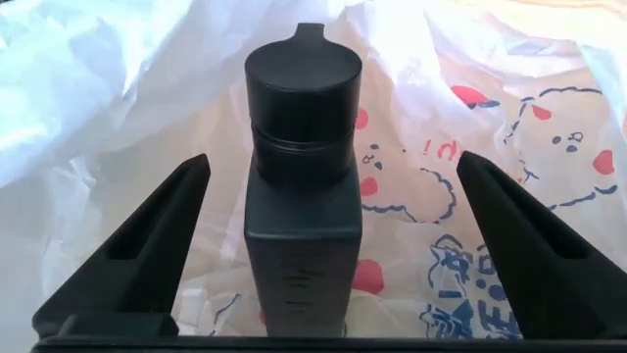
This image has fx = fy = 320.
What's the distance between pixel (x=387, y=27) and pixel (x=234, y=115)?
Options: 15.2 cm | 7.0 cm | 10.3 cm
10.3 cm

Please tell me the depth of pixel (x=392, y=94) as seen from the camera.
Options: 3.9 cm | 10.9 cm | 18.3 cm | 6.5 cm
18.3 cm

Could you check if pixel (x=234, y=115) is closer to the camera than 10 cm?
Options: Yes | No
No

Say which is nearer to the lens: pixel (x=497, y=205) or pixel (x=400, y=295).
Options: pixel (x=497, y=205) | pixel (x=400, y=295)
pixel (x=497, y=205)

